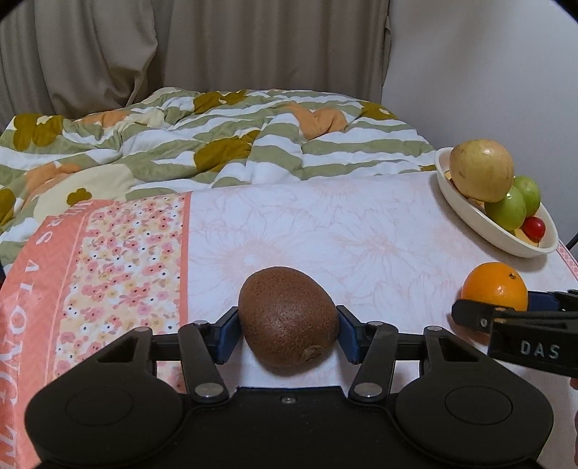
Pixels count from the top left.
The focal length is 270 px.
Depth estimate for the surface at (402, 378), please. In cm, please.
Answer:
~14 centimetres.
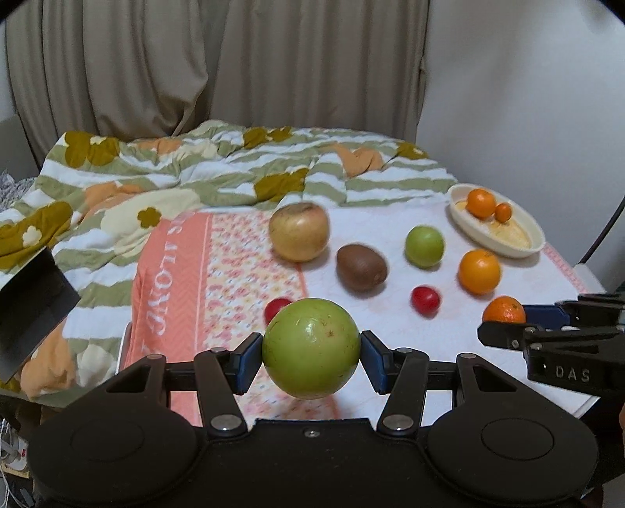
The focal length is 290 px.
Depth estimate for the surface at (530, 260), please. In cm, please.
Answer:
~40 centimetres.
